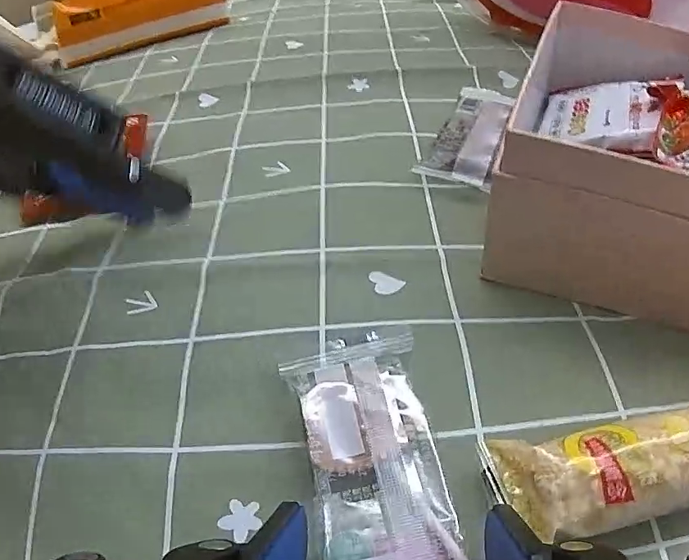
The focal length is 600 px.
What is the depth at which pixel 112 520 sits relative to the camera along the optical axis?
0.171m

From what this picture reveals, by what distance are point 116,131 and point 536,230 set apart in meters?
0.153

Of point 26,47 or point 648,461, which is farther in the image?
point 26,47

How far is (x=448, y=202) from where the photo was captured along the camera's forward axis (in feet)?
0.928

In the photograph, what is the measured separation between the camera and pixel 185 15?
496 mm

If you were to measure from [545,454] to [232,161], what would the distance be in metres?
0.230

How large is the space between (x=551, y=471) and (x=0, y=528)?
17.7 centimetres

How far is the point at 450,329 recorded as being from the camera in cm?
22.1

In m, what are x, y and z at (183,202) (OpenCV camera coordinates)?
(-0.066, -0.033, 0.247)

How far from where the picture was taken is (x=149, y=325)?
0.766 ft

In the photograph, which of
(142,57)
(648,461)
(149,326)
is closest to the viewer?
(648,461)

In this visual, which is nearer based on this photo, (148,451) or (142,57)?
(148,451)

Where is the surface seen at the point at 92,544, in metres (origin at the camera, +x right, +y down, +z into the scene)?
(-0.080, 0.078, 0.165)

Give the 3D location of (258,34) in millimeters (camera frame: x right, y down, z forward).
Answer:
(-74, -207, 481)

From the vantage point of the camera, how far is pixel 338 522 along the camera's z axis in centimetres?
16.4

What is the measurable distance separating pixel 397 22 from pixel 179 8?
0.190m

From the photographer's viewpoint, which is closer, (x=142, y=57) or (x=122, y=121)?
(x=122, y=121)

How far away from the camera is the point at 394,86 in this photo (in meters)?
0.384

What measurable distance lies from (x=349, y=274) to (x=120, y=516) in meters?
0.129

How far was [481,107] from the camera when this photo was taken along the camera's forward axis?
1.125 ft

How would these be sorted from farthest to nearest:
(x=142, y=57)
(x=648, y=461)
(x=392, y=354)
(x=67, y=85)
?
(x=142, y=57) > (x=392, y=354) > (x=67, y=85) > (x=648, y=461)

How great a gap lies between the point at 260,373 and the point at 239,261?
64 mm

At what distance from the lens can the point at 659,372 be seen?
0.198 metres
